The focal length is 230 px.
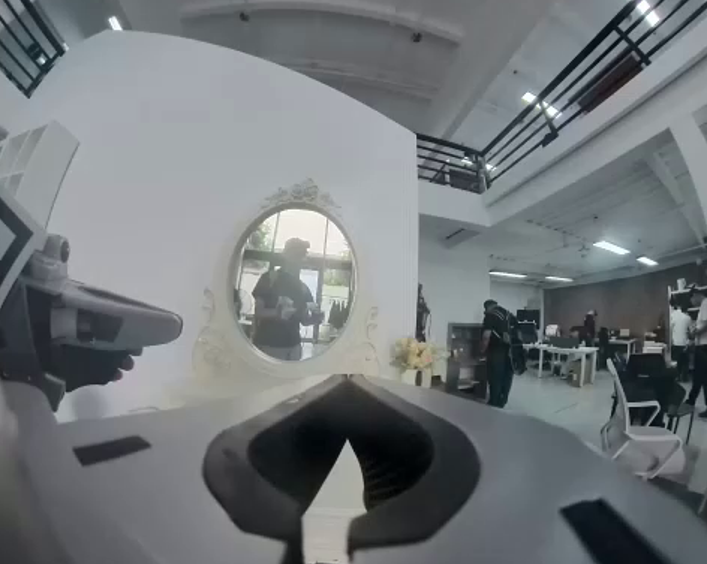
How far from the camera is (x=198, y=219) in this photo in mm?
710

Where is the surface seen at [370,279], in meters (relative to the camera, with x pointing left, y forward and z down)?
(-0.061, 0.807, -0.010)

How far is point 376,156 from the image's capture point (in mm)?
888

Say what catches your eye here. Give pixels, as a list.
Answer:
- mirror (295, 286)

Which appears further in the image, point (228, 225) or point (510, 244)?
point (510, 244)

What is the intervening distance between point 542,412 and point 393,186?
147.13 inches

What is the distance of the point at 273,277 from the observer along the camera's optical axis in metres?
0.777

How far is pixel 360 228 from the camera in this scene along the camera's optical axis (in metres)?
0.824

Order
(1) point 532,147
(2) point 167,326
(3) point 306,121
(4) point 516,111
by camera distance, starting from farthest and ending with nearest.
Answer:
1. (4) point 516,111
2. (1) point 532,147
3. (3) point 306,121
4. (2) point 167,326

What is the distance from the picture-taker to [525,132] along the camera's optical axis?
86.72 inches

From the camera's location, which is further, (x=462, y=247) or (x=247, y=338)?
(x=462, y=247)

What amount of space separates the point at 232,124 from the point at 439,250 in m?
3.430

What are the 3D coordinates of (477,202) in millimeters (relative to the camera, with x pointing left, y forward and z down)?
(-1596, 2599, -1002)

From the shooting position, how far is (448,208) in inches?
98.68

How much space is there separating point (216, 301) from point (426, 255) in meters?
3.318

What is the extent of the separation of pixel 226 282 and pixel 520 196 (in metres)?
2.843

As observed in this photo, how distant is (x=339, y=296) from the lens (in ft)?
2.645

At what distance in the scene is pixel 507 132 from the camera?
231.6 centimetres
